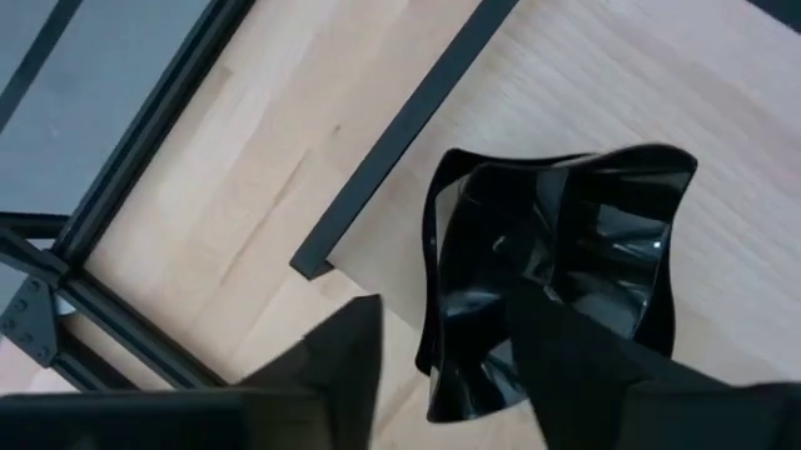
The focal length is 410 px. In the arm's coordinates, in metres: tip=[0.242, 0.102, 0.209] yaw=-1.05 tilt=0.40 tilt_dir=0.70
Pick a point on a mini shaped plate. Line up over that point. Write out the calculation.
Mini shaped plate: pixel (551, 275)
Going straight down, the gripper lands at: (440, 293)
Gap right in the picture ≈ 0.034 m
Gap up in the picture ≈ 0.005 m
Picture right, in the arm's axes = (cos(yaw), sin(yaw)) = (cos(-1.05), sin(-1.05)) = (0.498, -0.867)
Picture up, in the arm's axes = (-sin(yaw), cos(yaw)) = (0.867, 0.498)
Move = gap right · picture right + gap up · picture up = 0.034 · (0.498, -0.867) + 0.005 · (0.867, 0.498) = (0.021, -0.027) m
Target = tip + move = (0.242, 0.102) + (0.021, -0.027) = (0.263, 0.075) m
Distance to move = √(0.021² + (-0.027)²) = 0.034 m
Lined up already (within 0.02 m)? 0.034 ≥ 0.02, so no
